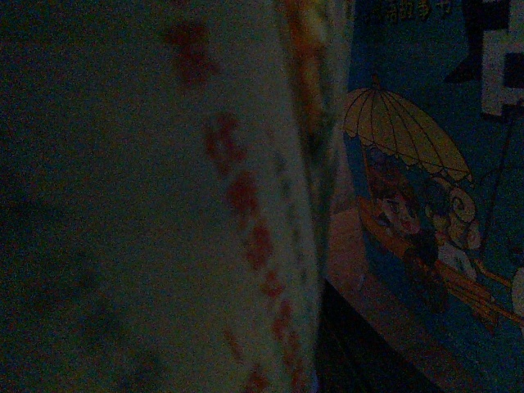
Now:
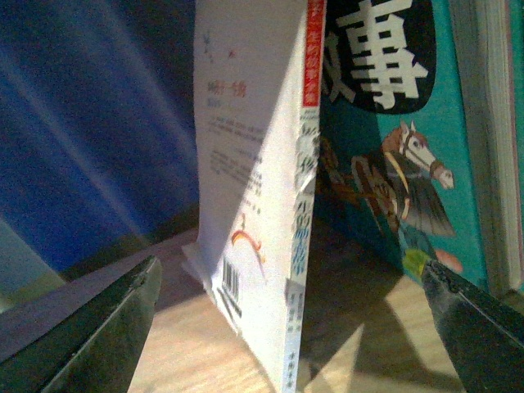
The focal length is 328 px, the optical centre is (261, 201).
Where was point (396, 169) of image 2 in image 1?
out of view
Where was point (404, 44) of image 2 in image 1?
out of view
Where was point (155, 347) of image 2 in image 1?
out of view
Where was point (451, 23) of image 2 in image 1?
out of view
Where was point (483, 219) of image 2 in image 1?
out of view
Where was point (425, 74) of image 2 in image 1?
out of view
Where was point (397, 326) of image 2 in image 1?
out of view
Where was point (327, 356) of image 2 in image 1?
out of view
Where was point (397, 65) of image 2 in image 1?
out of view
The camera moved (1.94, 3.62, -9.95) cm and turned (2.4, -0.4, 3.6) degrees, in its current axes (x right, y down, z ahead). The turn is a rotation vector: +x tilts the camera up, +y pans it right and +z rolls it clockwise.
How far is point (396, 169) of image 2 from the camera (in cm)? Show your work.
Match in image 1: out of view, so can't triangulate
Estimated depth ≈ 14.8 cm
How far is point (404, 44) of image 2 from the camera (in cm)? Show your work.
Match in image 1: out of view, so can't triangulate
Estimated depth ≈ 10.7 cm
